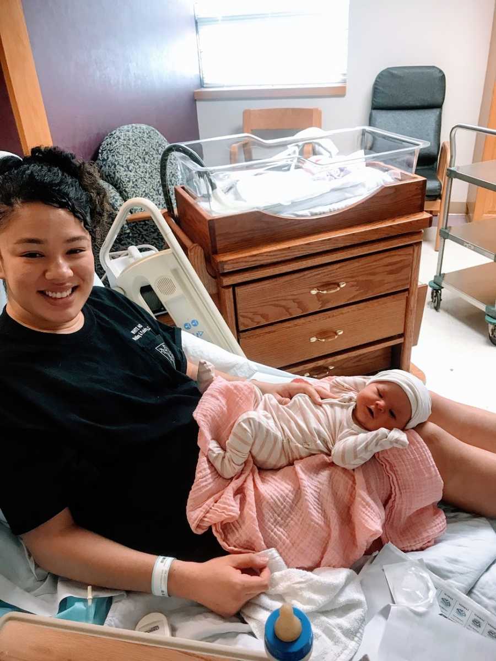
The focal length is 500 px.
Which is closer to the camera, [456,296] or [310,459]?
[310,459]

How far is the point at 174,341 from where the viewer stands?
1253 millimetres

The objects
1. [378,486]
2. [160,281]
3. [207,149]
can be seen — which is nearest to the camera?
[378,486]

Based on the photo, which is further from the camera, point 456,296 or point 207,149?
point 456,296

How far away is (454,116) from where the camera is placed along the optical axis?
3863mm

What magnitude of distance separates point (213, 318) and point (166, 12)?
103 inches

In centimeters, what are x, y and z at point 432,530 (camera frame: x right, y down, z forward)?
(35, 38, 96)

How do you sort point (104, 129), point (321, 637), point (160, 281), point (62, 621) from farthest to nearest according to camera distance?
point (104, 129)
point (160, 281)
point (321, 637)
point (62, 621)

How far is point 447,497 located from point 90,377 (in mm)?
752

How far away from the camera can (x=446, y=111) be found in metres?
3.85

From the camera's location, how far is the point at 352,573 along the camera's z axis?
34.5 inches

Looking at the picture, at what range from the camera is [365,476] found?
973mm

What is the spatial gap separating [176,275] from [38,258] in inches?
28.5

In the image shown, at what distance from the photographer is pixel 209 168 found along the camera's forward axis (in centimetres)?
165

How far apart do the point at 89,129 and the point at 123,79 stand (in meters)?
0.48

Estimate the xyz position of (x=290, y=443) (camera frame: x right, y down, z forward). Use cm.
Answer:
(9, 24, 105)

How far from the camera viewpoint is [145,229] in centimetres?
255

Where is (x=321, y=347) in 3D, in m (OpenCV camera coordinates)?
(0.28, 0.06, 1.95)

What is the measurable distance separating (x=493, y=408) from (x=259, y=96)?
2.83 metres

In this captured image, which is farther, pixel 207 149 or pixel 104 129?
pixel 104 129

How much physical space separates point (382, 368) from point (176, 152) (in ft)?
4.12

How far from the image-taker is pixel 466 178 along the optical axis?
98.9 inches

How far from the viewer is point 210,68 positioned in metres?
3.93
